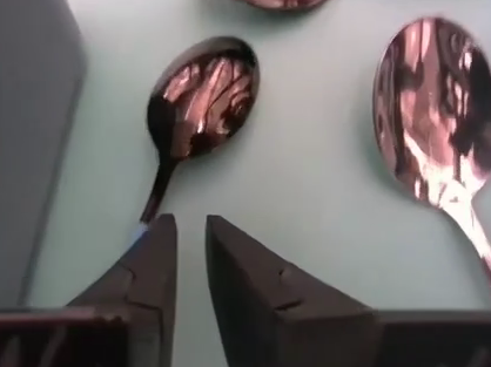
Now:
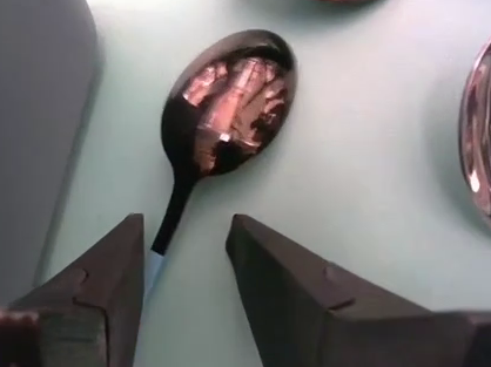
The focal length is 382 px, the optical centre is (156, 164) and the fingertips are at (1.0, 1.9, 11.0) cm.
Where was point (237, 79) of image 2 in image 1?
[209, 77]
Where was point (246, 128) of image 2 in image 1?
[216, 118]
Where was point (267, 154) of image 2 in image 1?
[234, 140]
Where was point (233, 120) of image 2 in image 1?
[206, 112]
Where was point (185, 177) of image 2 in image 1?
[166, 162]
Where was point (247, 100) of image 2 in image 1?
[217, 95]
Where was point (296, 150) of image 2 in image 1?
[258, 136]
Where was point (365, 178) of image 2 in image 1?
[310, 156]
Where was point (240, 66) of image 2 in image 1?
[211, 66]
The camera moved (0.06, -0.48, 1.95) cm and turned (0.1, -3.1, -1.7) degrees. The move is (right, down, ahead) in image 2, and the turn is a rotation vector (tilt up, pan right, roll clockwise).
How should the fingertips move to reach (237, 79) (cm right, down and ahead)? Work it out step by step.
Same point in image 1: (209, 77)
Lens distortion: small
With the camera's turn undone = (209, 77) rotated by (-0.1, 3.1, 1.7) degrees = (233, 79)
Shift in x = 233 − 237 = -4 px, too small to triangulate
Estimated depth ≈ 10.1 cm
Right of the camera = (x − centre x) × depth / focal length = (237 − 156) × 10.1 / 382 = 2.1 cm
Down from the camera = (y − centre y) × depth / focal length = (79 − 164) × 10.1 / 382 = -2.2 cm
Offset = (right, down, depth) − fingertips = (2.1, -2.2, 10.1) − (1.0, 1.9, 11.0) = (1.1, -4.1, -0.9) cm
Would closing now pinch that exact spot? no
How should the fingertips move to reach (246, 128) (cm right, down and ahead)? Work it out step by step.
Same point in image 1: (216, 118)
Lens distortion: small
With the camera's turn undone = (216, 118) rotated by (-0.1, 3.1, 1.7) degrees = (239, 120)
Shift in y = 120 − 128 = -8 px, too small to triangulate
Estimated depth ≈ 9.9 cm
Right of the camera = (x − centre x) × depth / focal length = (246 − 156) × 9.9 / 382 = 2.3 cm
Down from the camera = (y − centre y) × depth / focal length = (128 − 164) × 9.9 / 382 = -0.9 cm
Offset = (right, down, depth) − fingertips = (2.3, -0.9, 9.9) − (1.0, 1.9, 11.0) = (1.3, -2.8, -1.1) cm
Would closing now pinch that exact spot? no
